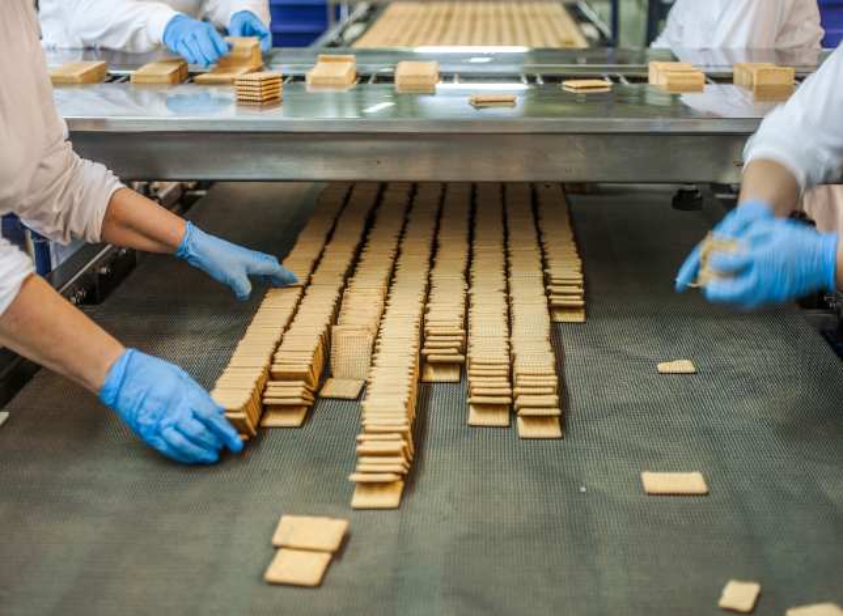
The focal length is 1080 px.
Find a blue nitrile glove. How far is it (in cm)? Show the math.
Location: (168, 408)
Endpoints: (111, 368), (238, 450)
Size in the image = √((238 − 111)² + (450 − 368)²) = 151 px
True size ≈ 15.4 cm
Distance = focal length × true size ÷ size in the image = 1080 × 15.4 ÷ 151 = 110.1 cm
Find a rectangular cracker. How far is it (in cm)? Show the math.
Location: (309, 532)
Endpoints: (272, 535), (344, 532)
Size in the image = √((344 − 272)² + (535 − 532)²) = 72 px
True size ≈ 6.7 cm
Distance = focal length × true size ÷ size in the image = 1080 × 6.7 ÷ 72 = 100.5 cm
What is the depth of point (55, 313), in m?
1.09
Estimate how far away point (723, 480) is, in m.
1.08
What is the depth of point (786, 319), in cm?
135.4
